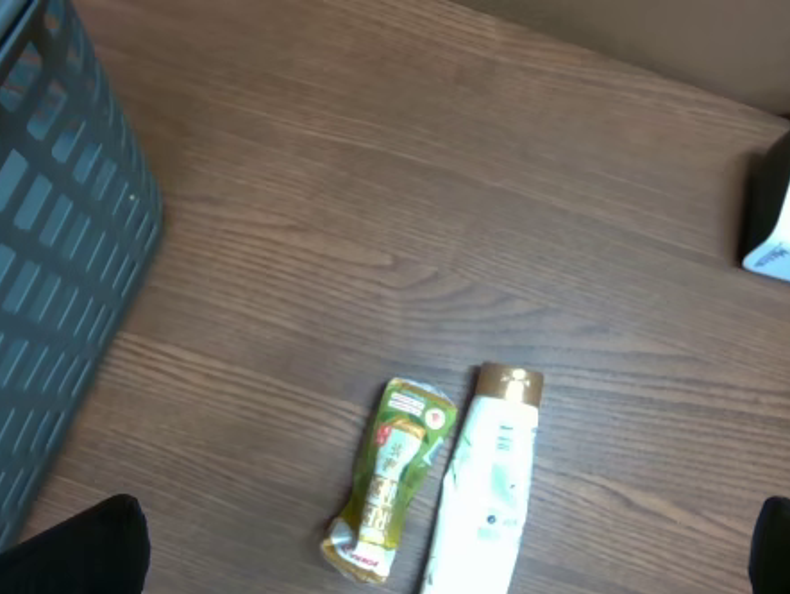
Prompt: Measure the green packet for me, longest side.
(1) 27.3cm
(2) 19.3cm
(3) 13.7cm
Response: (3) 13.7cm

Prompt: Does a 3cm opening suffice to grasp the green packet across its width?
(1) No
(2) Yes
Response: (1) No

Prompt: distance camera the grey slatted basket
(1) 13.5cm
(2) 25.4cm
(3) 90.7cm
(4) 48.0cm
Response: (2) 25.4cm

